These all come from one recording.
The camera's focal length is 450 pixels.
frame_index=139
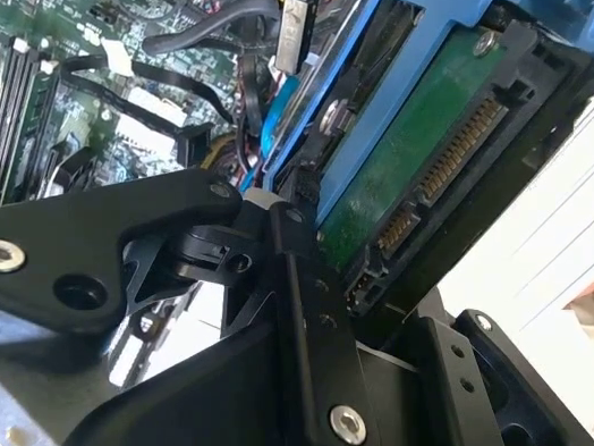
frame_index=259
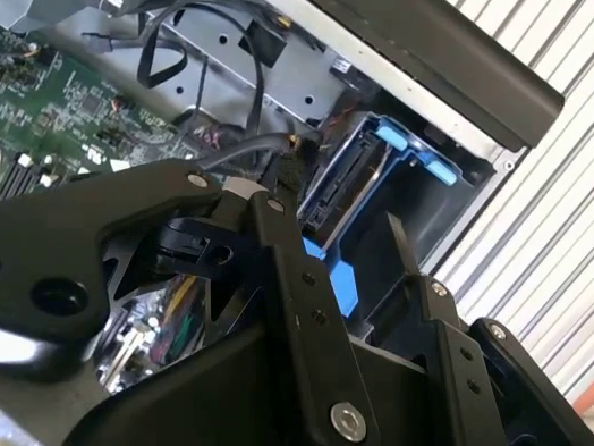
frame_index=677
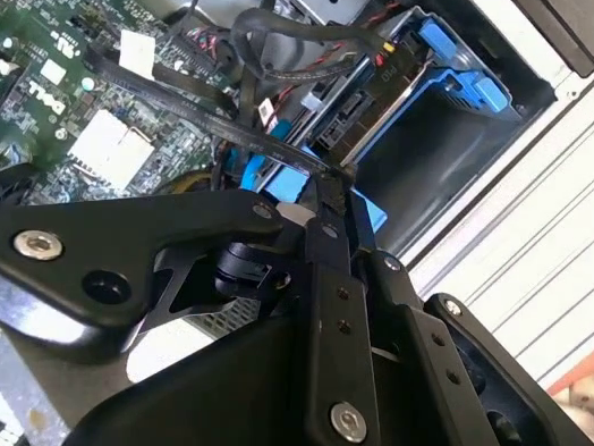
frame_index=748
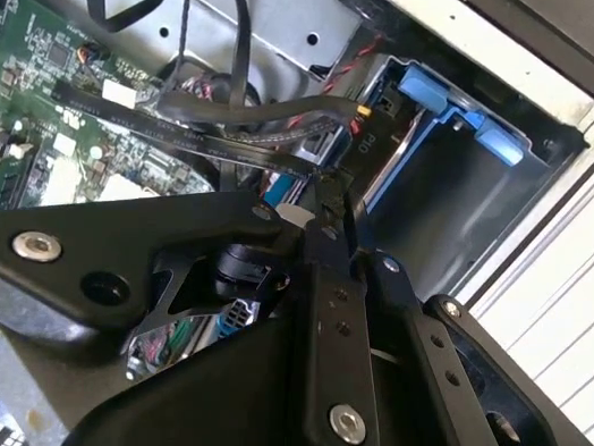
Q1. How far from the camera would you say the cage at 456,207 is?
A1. 21.0 centimeters

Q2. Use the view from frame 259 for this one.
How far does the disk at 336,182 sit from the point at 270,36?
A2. 10.0 centimeters

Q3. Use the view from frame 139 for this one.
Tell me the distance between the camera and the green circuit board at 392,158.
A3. 11.6 centimeters

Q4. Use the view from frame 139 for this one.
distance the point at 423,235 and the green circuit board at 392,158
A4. 2.6 centimeters

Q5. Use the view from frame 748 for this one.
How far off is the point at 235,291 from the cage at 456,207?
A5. 14.0 centimeters

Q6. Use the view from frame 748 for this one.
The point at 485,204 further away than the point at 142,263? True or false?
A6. true

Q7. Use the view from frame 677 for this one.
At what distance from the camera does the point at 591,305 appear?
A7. 40.1 centimeters

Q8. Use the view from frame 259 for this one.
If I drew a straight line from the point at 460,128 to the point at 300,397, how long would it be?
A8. 17.7 centimeters

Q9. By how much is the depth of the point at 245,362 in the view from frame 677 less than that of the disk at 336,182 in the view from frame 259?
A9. 15.9 centimeters

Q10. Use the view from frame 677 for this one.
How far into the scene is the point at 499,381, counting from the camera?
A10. 9.7 centimeters

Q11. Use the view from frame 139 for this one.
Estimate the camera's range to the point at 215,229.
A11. 10.2 centimeters

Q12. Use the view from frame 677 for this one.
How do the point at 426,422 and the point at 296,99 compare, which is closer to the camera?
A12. the point at 426,422

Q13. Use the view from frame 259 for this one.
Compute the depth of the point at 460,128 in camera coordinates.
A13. 20.8 centimeters

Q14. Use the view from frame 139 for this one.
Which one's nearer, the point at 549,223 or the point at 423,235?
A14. the point at 423,235

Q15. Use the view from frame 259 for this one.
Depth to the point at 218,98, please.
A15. 36.3 centimeters

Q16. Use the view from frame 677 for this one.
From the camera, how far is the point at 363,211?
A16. 14.6 centimeters

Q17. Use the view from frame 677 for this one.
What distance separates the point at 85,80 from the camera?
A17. 30.9 centimeters

